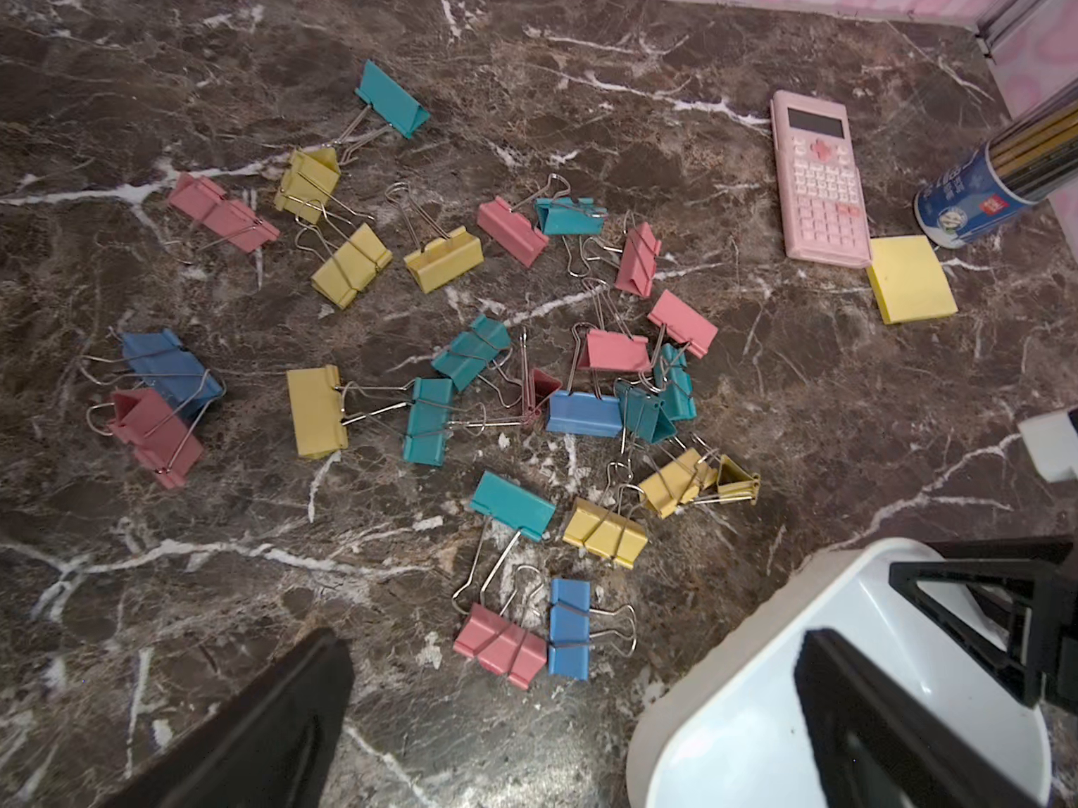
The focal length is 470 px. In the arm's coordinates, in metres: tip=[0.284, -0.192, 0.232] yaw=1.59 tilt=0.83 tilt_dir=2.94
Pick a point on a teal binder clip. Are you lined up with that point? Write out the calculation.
Teal binder clip: pixel (515, 507)
Going straight down, the gripper lands at: (491, 591)
Gap right in the picture ≈ 0.011 m
Gap up in the picture ≈ 0.047 m
Picture right, in the arm's axes = (cos(yaw), sin(yaw)) = (cos(1.59), sin(1.59)) = (-0.019, 1.000)
Picture up, in the arm's axes = (-sin(yaw), cos(yaw)) = (-1.000, -0.019)
Move = gap right * picture right + gap up * picture up = 0.011 * (-0.019, 1.000) + 0.047 * (-1.000, -0.019) = (-0.047, 0.010) m
Goal = tip + move = (0.284, -0.192) + (-0.047, 0.010) = (0.237, -0.182) m
Distance to move = sqrt((-0.047)^2 + 0.010^2) = 0.048 m
Lined up (within 0.02 m)? 0.048 >= 0.02, so no
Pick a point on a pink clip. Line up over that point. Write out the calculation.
Pink clip: pixel (675, 317)
Going straight down, the gripper lands at: (491, 591)
Gap right in the picture ≈ 0.125 m
Gap up in the picture ≈ 0.180 m
Picture right, in the arm's axes = (cos(yaw), sin(yaw)) = (cos(1.59), sin(1.59)) = (-0.019, 1.000)
Picture up, in the arm's axes = (-sin(yaw), cos(yaw)) = (-1.000, -0.019)
Move = gap right * picture right + gap up * picture up = 0.125 * (-0.019, 1.000) + 0.180 * (-1.000, -0.019) = (-0.182, 0.122) m
Goal = tip + move = (0.284, -0.192) + (-0.182, 0.122) = (0.102, -0.070) m
Distance to move = sqrt((-0.182)^2 + 0.122^2) = 0.219 m
Lined up before the move (within 0.02 m)? 0.219 >= 0.02, so no
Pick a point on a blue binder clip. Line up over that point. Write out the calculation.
Blue binder clip: pixel (567, 217)
Going straight down, the gripper lands at: (491, 591)
Gap right in the picture ≈ 0.041 m
Gap up in the picture ≈ 0.246 m
Picture right, in the arm's axes = (cos(yaw), sin(yaw)) = (cos(1.59), sin(1.59)) = (-0.019, 1.000)
Picture up, in the arm's axes = (-sin(yaw), cos(yaw)) = (-1.000, -0.019)
Move = gap right * picture right + gap up * picture up = 0.041 * (-0.019, 1.000) + 0.246 * (-1.000, -0.019) = (-0.247, 0.036) m
Goal = tip + move = (0.284, -0.192) + (-0.247, 0.036) = (0.037, -0.156) m
Distance to move = sqrt((-0.247)^2 + 0.036^2) = 0.250 m
Lined up before the move (within 0.02 m)? 0.250 >= 0.02, so no
